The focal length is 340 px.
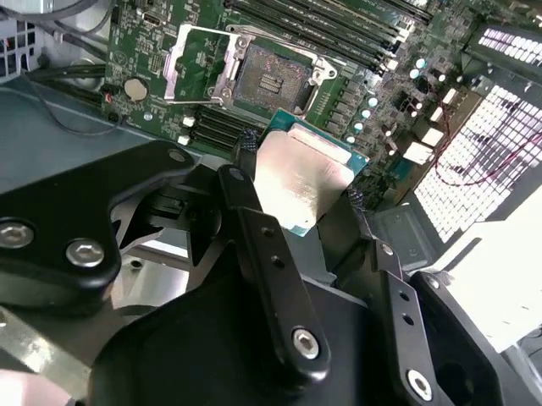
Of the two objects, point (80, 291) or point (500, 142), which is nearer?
point (80, 291)

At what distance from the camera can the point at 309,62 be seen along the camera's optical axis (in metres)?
0.292

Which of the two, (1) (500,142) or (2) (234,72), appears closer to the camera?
(1) (500,142)

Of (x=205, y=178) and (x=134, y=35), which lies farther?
(x=134, y=35)

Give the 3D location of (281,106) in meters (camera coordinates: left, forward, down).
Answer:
(-0.011, 0.314, -0.089)

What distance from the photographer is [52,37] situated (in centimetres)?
30.1

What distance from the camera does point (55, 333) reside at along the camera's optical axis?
5.7cm

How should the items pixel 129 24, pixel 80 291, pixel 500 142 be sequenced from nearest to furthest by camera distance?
pixel 80 291 → pixel 500 142 → pixel 129 24

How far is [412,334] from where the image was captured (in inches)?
3.11

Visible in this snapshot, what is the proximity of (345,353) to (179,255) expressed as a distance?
170 mm

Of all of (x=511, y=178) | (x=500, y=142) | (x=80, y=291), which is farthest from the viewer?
(x=500, y=142)

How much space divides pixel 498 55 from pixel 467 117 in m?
0.055

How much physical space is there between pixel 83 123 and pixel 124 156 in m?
0.262

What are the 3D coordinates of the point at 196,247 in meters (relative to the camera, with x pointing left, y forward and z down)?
(0.023, 0.108, 0.015)

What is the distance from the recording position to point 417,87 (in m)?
0.302

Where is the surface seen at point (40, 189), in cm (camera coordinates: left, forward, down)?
(4.7, 6.9, -0.2)

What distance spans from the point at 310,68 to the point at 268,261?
257mm

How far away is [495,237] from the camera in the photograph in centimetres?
22.0

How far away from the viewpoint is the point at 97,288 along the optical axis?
0.059 meters

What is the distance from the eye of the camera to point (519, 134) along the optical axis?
0.228 metres

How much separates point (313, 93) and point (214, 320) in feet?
0.903

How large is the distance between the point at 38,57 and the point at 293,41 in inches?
9.17

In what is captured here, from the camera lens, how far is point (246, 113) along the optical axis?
12.57 inches
